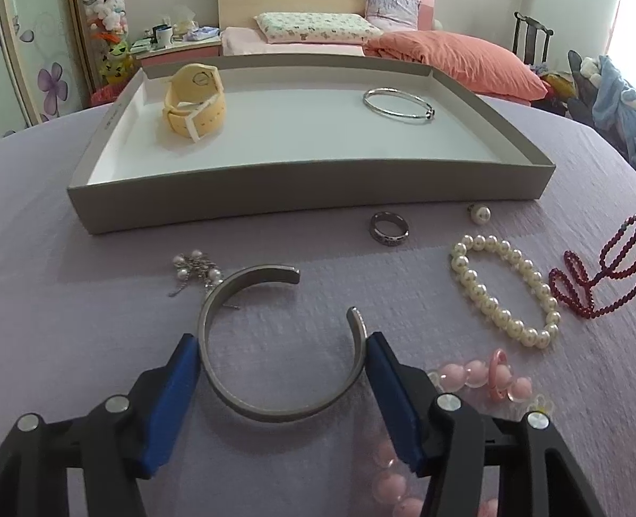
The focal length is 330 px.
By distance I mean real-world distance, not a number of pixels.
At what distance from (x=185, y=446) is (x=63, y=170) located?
0.226 metres

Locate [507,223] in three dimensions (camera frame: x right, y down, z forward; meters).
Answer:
(0.134, -0.024, 0.200)

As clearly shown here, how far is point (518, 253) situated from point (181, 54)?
183.6 cm

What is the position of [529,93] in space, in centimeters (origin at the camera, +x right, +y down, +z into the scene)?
(93.8, -70.3, 106.2)

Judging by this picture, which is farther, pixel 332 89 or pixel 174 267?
pixel 332 89

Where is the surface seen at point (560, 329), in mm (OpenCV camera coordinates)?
(142, 40, 147)

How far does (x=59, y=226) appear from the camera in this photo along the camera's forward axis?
15.6cm

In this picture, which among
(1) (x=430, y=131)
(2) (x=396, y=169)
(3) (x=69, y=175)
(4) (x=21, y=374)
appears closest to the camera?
(4) (x=21, y=374)

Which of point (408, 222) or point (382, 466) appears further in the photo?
point (408, 222)

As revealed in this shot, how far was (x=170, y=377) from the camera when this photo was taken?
3.42 inches

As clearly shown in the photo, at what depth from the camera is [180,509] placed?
8.2cm

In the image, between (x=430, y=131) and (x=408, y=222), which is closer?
(x=408, y=222)

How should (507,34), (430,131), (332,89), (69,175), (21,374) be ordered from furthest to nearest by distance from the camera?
(507,34), (332,89), (430,131), (69,175), (21,374)

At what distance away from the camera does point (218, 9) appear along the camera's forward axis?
146.3 cm

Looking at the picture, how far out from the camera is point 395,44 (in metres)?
1.079

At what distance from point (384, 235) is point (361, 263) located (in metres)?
0.026

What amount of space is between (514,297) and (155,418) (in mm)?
178

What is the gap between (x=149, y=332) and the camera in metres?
0.125

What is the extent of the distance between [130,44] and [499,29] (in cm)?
295.8

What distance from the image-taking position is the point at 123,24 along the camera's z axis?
1.255 metres

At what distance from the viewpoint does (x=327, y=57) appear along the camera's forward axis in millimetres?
299

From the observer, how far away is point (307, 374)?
0.405 feet

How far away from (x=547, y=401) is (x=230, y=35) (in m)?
1.933
